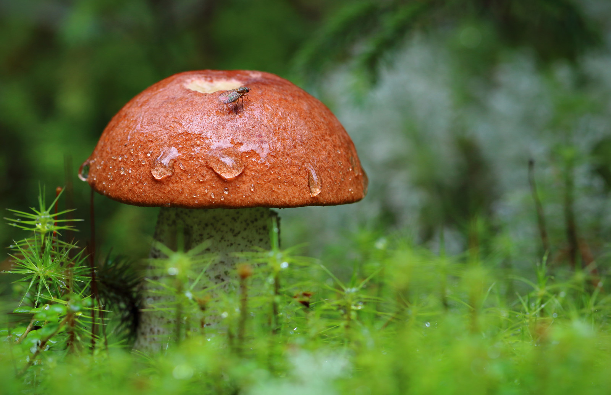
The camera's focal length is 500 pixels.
gripper aperture needed for the brown stem of plant at column 93, row 267?
=> About 0.1 cm across.
Depth to the brown stem of plant at column 93, row 267, please.
=> The brown stem of plant at column 93, row 267 sits about 10.9 cm away.
What's the actual width across the mushroom?
=> Looks like 6.3 cm.
